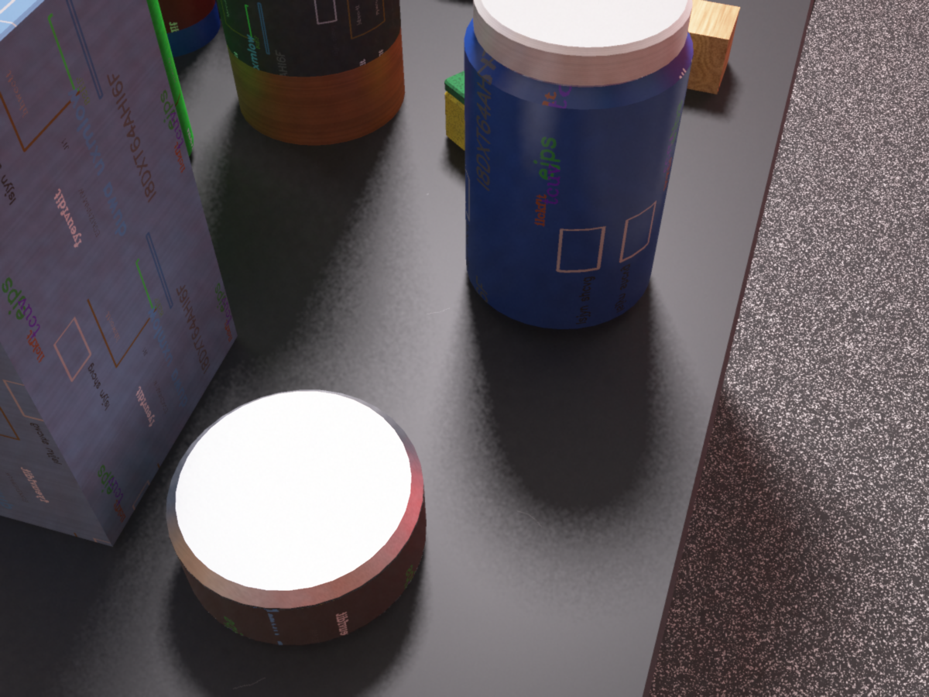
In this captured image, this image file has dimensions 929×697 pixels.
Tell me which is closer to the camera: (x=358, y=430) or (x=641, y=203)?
(x=358, y=430)

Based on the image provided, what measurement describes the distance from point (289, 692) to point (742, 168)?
324 mm

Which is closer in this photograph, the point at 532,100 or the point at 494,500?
the point at 532,100

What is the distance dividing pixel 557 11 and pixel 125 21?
137 mm

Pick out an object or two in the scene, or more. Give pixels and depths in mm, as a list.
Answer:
- jar (570, 151): 341 mm

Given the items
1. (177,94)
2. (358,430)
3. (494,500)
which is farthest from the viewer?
(177,94)

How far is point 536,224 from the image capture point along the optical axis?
369mm

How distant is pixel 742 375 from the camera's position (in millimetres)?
1475

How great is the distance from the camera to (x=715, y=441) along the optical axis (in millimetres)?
1398

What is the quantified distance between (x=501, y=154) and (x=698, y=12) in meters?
0.223

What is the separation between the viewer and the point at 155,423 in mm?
362

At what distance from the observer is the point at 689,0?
1.099 ft

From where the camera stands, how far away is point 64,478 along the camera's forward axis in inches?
12.60

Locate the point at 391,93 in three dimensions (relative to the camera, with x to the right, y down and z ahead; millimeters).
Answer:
(-37, -130, 503)

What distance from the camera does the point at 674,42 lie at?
12.90 inches

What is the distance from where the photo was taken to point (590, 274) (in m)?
0.387

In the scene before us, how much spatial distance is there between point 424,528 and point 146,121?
0.529 ft

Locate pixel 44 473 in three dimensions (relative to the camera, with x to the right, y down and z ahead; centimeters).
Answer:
(-13.6, 4.1, 32.2)
